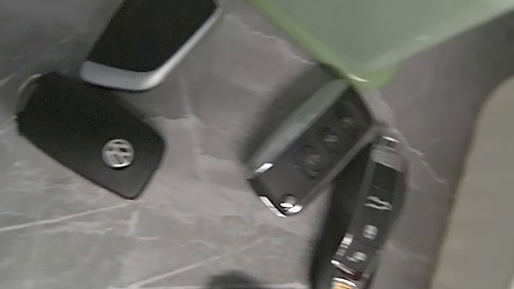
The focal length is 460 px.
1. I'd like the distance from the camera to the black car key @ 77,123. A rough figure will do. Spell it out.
eight inches
